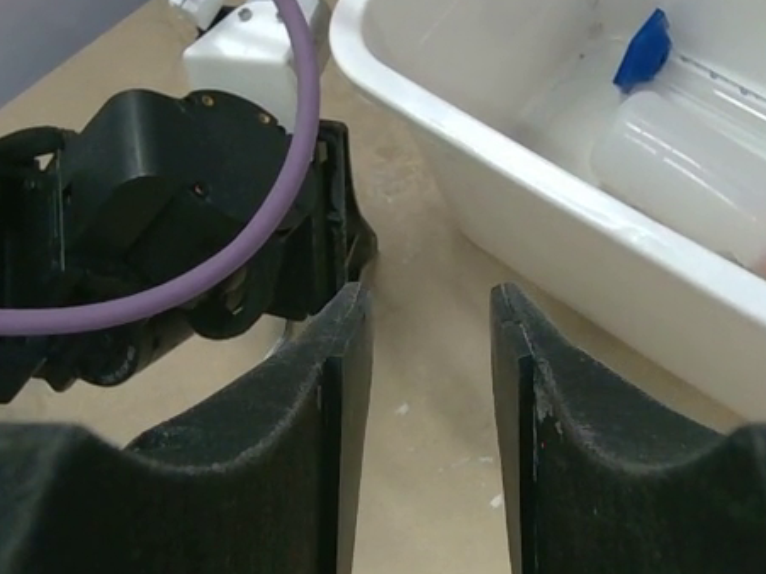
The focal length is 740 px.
Query: From the camera's perspective, if the gripper moves sideways to knock the squeeze bottle at column 666, row 162 aside, is the gripper side closest to the squeeze bottle at column 666, row 162 its right or left?
Result: Right
Query: Relative to the squeeze bottle at column 666, row 162, is steering to the right a move away from or toward it?
Result: Toward
